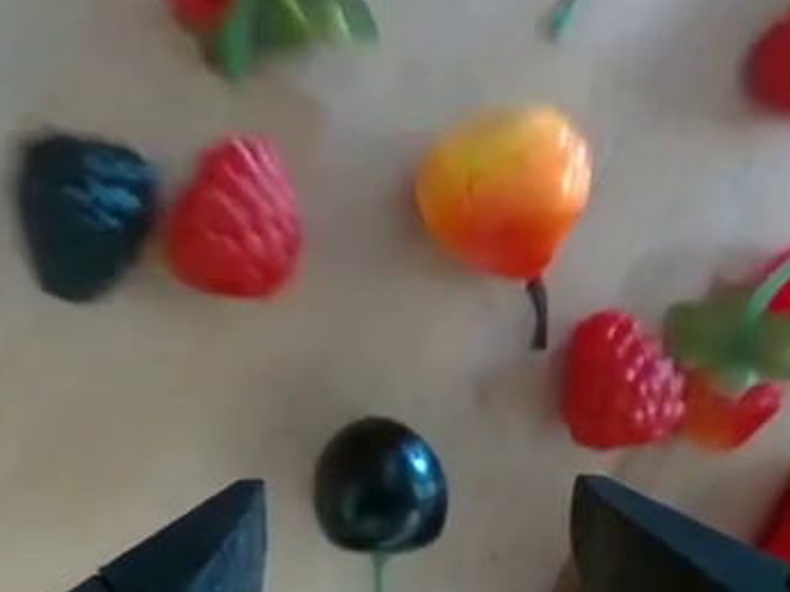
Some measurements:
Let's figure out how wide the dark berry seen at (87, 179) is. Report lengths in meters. Just about 0.019 meters.
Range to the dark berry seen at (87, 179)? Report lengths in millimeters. 114 millimeters, roughly.
